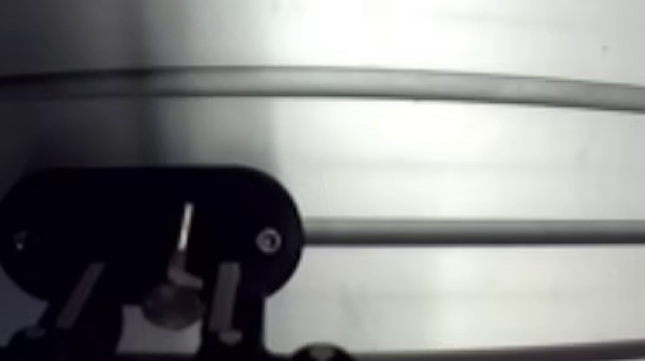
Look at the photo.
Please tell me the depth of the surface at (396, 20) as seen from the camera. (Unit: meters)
0.211 meters

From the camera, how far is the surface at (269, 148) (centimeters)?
21.7 centimeters

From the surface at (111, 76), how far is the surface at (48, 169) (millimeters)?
37 millimeters

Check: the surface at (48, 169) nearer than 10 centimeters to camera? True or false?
false

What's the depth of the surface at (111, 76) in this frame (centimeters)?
21.3 centimeters

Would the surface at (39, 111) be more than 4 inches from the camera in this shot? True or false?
true

